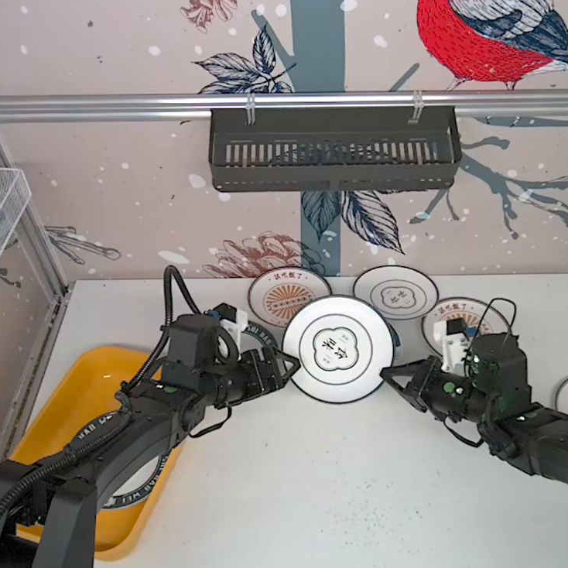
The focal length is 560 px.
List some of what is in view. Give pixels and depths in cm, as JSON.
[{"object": "aluminium frame crossbar", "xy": [273, 104], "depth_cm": 93.8}, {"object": "black hanging wire basket", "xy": [288, 154], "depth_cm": 106.8}]
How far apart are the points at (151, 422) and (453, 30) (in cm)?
75.3
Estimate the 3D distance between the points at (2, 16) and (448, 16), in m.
0.680
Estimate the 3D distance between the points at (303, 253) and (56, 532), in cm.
86.1
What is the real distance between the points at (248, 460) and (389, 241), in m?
0.561
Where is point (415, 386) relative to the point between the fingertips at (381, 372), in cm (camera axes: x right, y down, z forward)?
3.2, 1.2, -10.2
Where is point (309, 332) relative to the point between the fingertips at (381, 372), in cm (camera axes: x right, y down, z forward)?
-11.2, -6.3, 3.2
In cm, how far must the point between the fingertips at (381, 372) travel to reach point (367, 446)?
17.3
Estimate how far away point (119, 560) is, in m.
0.842
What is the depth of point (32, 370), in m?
1.150
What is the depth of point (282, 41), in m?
0.897
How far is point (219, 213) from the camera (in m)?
1.137
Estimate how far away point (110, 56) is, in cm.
90.6
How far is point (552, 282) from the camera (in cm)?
121.9
